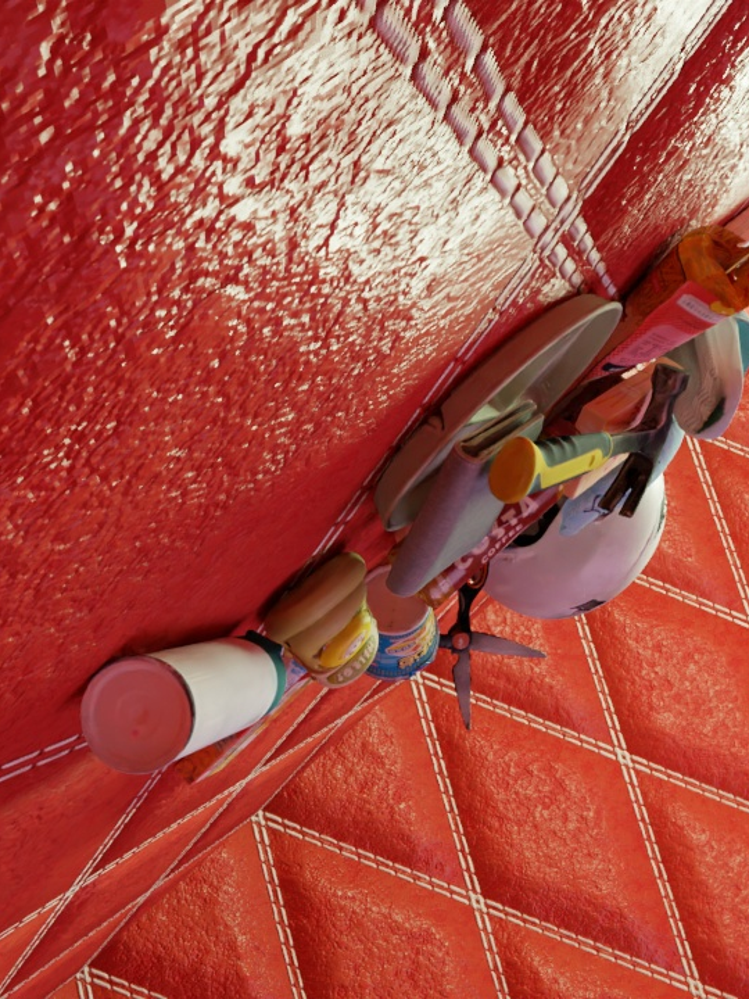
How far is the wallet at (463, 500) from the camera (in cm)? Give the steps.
Edges: (516, 405), (412, 596)
Real span parallel to the image plane ≈ 14.8 cm
Span in the image = √((516 − 412)² + (596 − 405)²) = 217 px
Focal length ≈ 1270 px
Distance from the camera = focal length × real span ÷ span in the image = 1270 × 14.8 ÷ 217 = 86.6 cm
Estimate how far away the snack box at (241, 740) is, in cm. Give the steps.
Edges: (184, 780), (306, 675)
Real span parallel to the image plane ≈ 16.3 cm
Span in the image = √((306 − 184)² + (780 − 675)²) = 161 px
Distance from the camera = focal length × real span ÷ span in the image = 1270 × 16.3 ÷ 161 = 128.6 cm
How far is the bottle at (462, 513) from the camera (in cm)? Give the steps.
Edges: (506, 438), (411, 596)
Real span parallel to the image plane ≈ 14.2 cm
Span in the image = √((506 − 411)² + (596 − 438)²) = 184 px
Distance from the camera = focal length × real span ÷ span in the image = 1270 × 14.2 ÷ 184 = 98.0 cm
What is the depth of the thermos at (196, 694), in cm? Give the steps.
Edges: (81, 728), (286, 683)
Real span parallel to the image plane ≈ 13.5 cm
Span in the image = √((286 − 81)² + (728 − 683)²) = 210 px
Distance from the camera = focal length × real span ÷ span in the image = 1270 × 13.5 ÷ 210 = 81.6 cm
